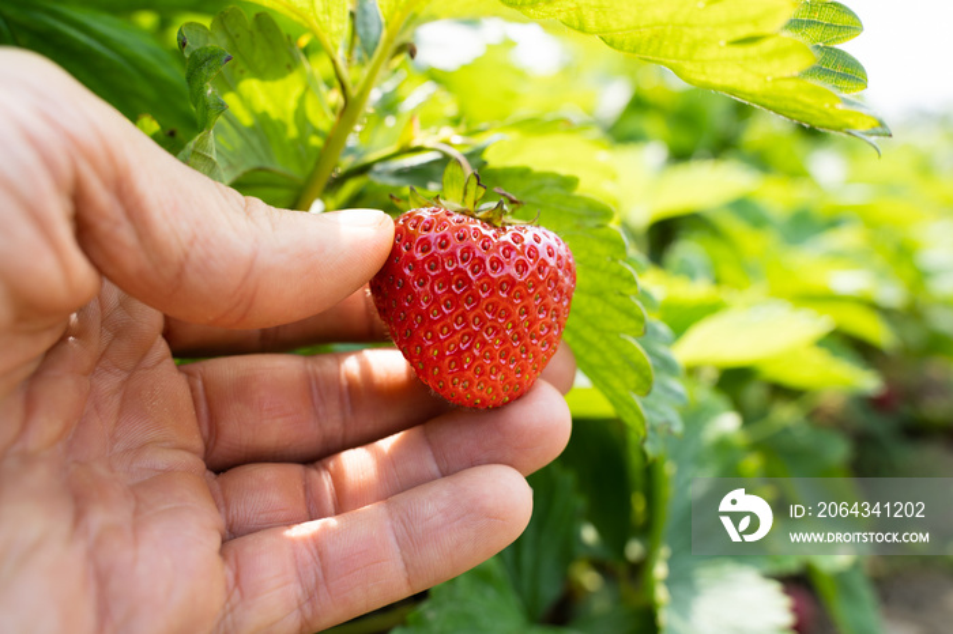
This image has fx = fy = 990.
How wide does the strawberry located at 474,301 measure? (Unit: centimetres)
4.3
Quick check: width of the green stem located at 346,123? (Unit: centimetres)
0.4
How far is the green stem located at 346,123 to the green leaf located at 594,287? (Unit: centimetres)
6.4
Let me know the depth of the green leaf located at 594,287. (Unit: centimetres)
21.6
